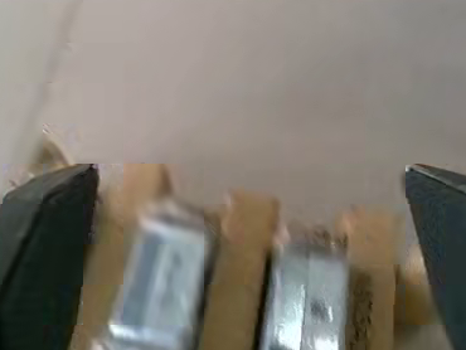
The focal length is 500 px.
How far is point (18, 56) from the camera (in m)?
0.251
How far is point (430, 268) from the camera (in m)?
0.091
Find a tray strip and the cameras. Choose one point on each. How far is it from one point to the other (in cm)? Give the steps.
Tray strip: pixel (228, 345), depth ≈ 15.3 cm
Cameras: pixel (160, 270), depth ≈ 15.2 cm
Difference across the image ≈ 3.2 cm
Depth difference = 15.3 - 15.2 = 0.1 cm
Total distance = √(difference across the image² + depth difference²) = √(3.2² + 0.1²) = 3.2 cm
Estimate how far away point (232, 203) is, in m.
0.176
